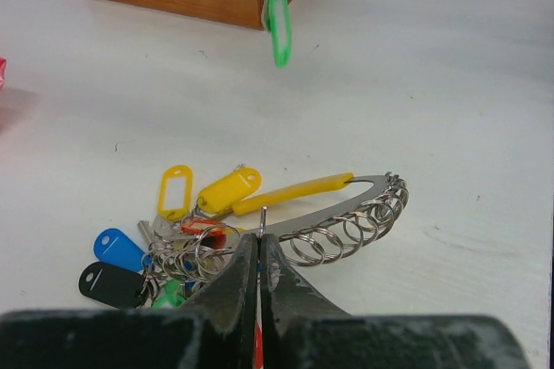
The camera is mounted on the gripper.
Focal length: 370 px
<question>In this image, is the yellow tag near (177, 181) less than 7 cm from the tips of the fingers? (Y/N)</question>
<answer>N</answer>
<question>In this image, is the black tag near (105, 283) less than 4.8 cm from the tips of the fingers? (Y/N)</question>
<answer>N</answer>
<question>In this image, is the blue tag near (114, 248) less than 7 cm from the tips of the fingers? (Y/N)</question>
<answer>N</answer>
